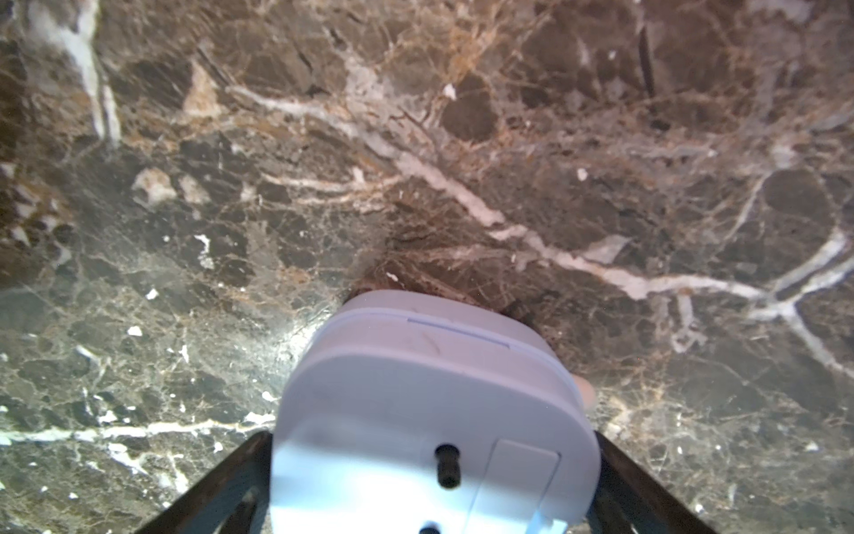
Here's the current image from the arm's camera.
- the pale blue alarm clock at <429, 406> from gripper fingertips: 0.03 m.
